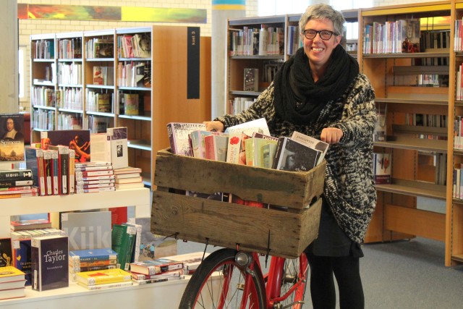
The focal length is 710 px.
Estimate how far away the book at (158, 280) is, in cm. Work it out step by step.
Endpoints: (132, 282), (184, 278)
Real size ≈ 23.6 cm
Size in pixels = √((184 − 132)² + (282 − 278)²) = 52 px
Depth = focal length × real size ÷ size in pixels = 710 × 23.6 ÷ 52 = 322.2 cm
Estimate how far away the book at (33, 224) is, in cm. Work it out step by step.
Endpoints: (10, 226), (51, 223)
Real size ≈ 19.0 cm
Size in pixels = √((51 − 10)² + (226 − 223)²) = 41 px
Depth = focal length × real size ÷ size in pixels = 710 × 19.0 ÷ 41 = 329.0 cm
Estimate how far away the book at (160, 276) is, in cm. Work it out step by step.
Endpoints: (131, 276), (183, 273)
Real size ≈ 23.5 cm
Size in pixels = √((183 − 131)² + (276 − 273)²) = 52 px
Depth = focal length × real size ÷ size in pixels = 710 × 23.5 ÷ 52 = 320.9 cm
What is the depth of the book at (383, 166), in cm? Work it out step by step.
Endpoints: (382, 153), (382, 184)
Real size ≈ 26.8 cm
Size in pixels = 184 − 153 = 31 px
Depth = focal length × real size ÷ size in pixels = 710 × 26.8 ÷ 31 = 613.8 cm
